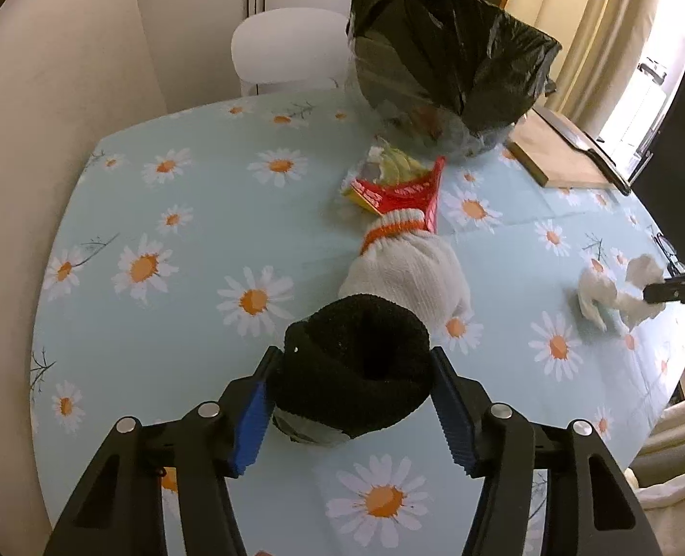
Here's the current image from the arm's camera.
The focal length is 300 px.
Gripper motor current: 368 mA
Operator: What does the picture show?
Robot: A gripper holds a dark, rolled-up fabric item over a table with a flowered cloth, with a white knitted item, a red wrapper and a black bag nearby.
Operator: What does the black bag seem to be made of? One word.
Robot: Plastic
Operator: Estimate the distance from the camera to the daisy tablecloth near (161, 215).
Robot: 0.231 m
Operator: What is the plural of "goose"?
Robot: It's "geese".
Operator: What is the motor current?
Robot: The gripper motor current is 368 mA.
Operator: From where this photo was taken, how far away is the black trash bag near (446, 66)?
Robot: 0.188 m
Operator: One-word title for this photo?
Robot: Tabletop
